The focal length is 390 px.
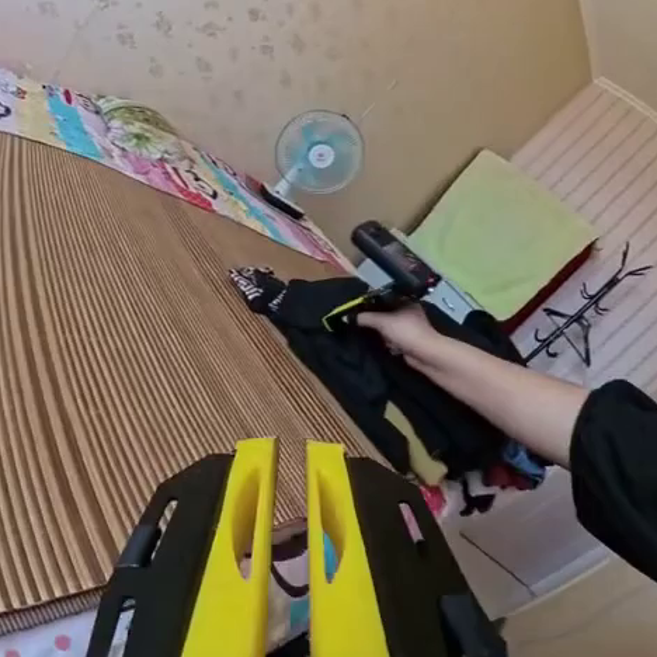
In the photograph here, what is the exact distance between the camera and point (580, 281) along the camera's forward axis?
8.142ft

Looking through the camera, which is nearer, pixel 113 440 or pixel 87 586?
pixel 87 586

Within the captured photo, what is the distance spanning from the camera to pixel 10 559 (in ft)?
0.511

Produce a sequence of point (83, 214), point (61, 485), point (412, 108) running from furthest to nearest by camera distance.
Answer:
point (412, 108)
point (83, 214)
point (61, 485)

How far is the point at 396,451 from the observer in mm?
619

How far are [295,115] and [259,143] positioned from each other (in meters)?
0.229

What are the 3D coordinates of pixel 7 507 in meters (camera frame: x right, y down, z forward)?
(-0.205, 0.098, 0.181)

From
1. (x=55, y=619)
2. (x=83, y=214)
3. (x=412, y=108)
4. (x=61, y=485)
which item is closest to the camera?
(x=55, y=619)

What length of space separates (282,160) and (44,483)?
184.0 cm

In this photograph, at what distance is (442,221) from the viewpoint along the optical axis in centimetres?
276.4

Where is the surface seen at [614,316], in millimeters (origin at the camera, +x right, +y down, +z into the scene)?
(1909, -212, 2353)

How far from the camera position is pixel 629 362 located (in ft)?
7.383

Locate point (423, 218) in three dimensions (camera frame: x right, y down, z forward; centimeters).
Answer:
(69.1, -83.4, 293.7)

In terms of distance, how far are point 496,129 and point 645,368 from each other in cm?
188.2

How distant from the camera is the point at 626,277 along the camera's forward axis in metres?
2.342

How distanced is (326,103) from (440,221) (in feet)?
3.936

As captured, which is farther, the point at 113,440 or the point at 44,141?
the point at 44,141

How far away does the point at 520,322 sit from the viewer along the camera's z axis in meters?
2.591

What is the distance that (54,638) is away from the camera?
137 millimetres

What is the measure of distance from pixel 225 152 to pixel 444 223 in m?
1.565

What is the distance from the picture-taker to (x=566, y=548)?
79.43 inches

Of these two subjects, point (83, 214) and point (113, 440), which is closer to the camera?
point (113, 440)

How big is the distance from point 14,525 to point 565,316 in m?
2.930
